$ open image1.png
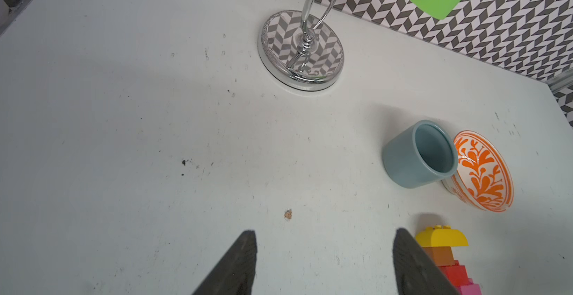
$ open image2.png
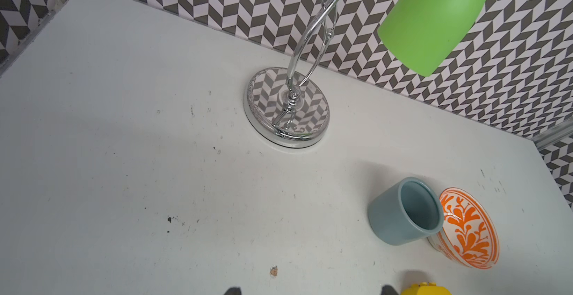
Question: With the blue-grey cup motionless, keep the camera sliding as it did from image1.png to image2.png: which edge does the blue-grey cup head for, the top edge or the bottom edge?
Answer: The bottom edge

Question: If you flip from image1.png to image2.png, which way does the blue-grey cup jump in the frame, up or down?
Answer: Down

